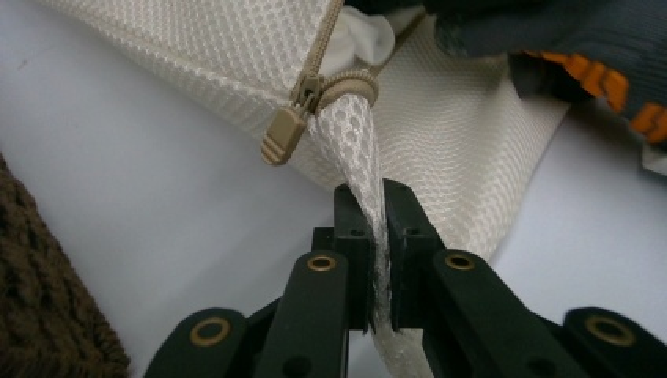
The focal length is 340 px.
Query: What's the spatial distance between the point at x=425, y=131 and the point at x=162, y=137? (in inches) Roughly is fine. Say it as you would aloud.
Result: Five inches
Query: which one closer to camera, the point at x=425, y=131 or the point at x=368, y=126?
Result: The point at x=368, y=126
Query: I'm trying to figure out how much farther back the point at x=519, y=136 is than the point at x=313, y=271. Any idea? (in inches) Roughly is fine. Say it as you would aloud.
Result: Three inches
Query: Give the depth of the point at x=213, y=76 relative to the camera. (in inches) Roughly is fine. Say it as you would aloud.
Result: Four inches
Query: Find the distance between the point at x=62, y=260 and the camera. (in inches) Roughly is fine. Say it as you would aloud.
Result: Five inches
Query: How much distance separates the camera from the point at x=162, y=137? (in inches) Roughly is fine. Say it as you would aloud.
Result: Six inches
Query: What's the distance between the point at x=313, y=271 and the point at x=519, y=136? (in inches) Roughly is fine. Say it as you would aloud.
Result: Five inches
